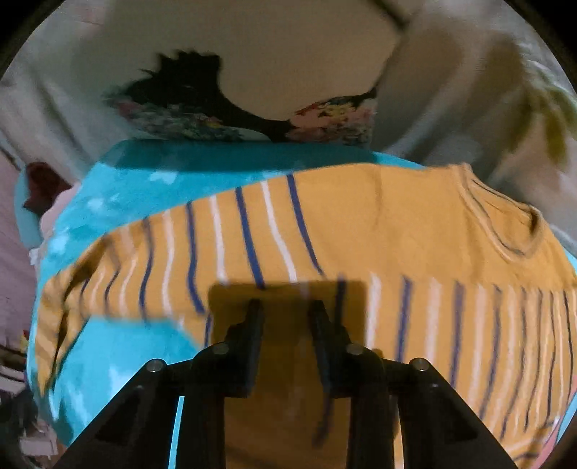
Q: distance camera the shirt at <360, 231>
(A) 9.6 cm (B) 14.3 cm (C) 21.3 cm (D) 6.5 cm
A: B
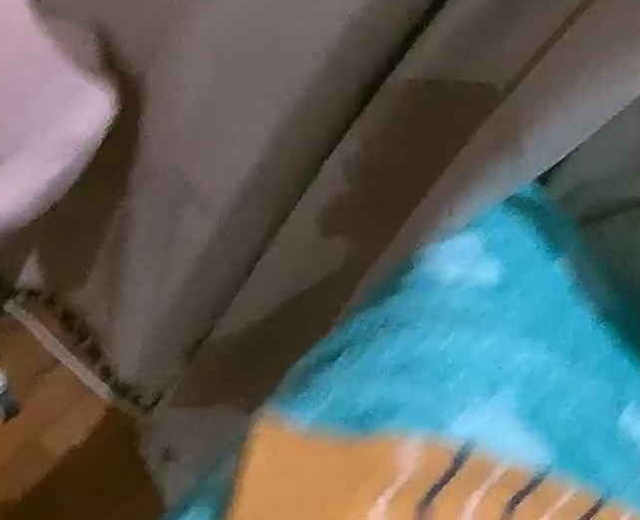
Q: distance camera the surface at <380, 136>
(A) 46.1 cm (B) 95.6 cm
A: A
